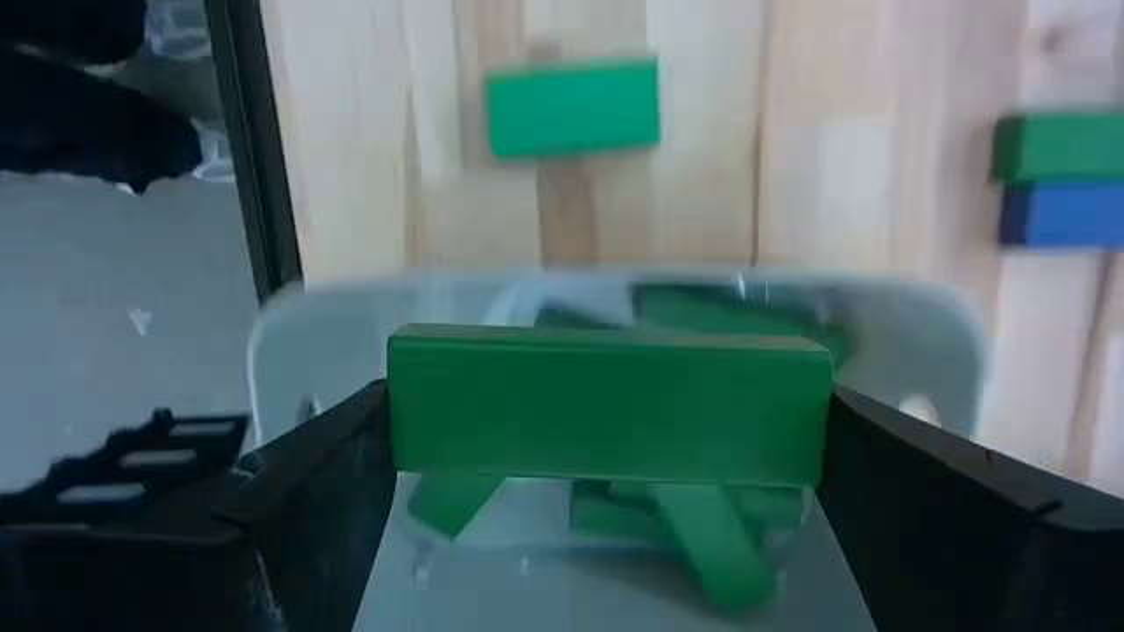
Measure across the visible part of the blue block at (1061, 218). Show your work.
Real span: about 2.2 cm
Edge pixels: (1061, 183), (1061, 246)
Apparent span = 246 - 183 = 63 px
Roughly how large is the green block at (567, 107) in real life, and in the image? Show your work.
Real span: about 5.9 cm
Edge pixels: (488, 113), (658, 102)
Apparent span = sqrt((658 - 488)^2 + (113 - 102)^2) = 170 px
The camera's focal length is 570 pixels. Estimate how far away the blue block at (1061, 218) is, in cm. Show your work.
Depth = focal length * real span / apparent span = 570 * 2.2 / 63 = 19.9 cm
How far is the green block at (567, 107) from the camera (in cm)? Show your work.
Depth = focal length * real span / apparent span = 570 * 5.9 / 170 = 19.8 cm
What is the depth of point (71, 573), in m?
0.039
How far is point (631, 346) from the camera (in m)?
0.093
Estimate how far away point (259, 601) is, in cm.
6.1
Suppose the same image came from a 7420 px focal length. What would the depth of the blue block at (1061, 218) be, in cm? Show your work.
Depth = focal length * real span / apparent span = 7420 * 2.2 / 63 = 259.1 cm
